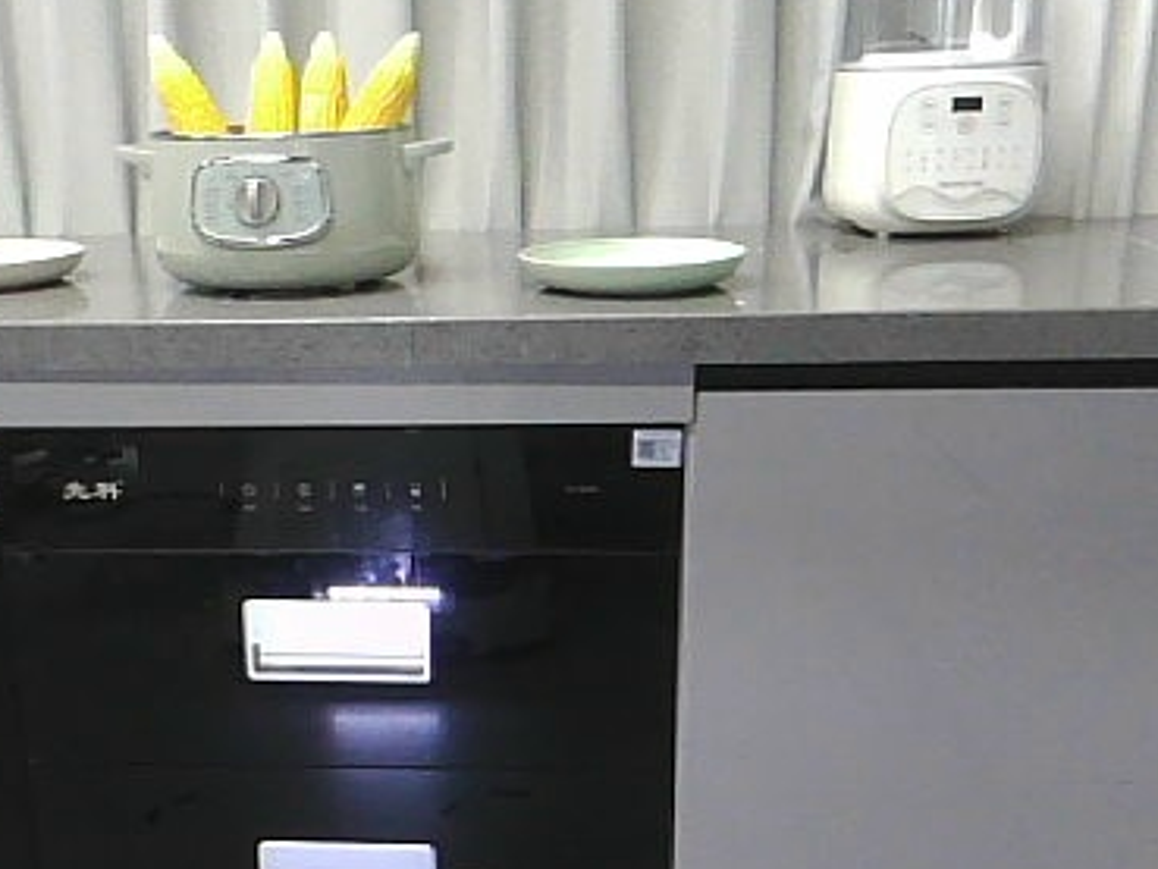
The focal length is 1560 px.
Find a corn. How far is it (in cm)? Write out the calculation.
Position in the image: (381, 108)
Endpoints: (367, 128), (420, 49)
Size in pixels = sqrt((420 - 367)^2 + (128 - 49)^2) = 95 px
Physical size: about 8.2 cm
Distance = focal length * physical size / size in pixels = 1560 * 8.2 / 95 = 134.7 cm
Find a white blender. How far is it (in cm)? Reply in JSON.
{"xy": [939, 86], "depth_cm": 152.2}
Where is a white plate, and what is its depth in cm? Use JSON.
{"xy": [17, 258], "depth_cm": 144.2}
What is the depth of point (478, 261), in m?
1.554
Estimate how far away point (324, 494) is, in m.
1.300
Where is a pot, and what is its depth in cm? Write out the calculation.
Position in the image: (318, 205)
Endpoints: (149, 212), (416, 208)
Size in pixels = sqrt((416 - 149)^2 + (212 - 208)^2) = 267 px
Physical size: about 23.3 cm
Distance = focal length * physical size / size in pixels = 1560 * 23.3 / 267 = 136.1 cm
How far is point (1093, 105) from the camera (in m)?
1.691
